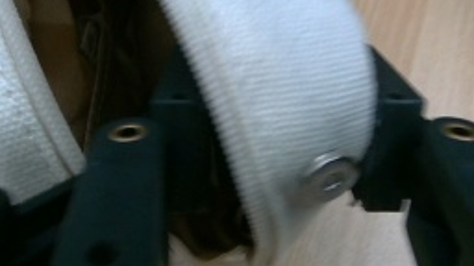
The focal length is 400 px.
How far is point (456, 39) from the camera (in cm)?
18.3
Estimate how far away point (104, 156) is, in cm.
6.8
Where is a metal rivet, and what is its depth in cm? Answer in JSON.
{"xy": [334, 174], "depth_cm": 7.6}
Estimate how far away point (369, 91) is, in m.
0.078
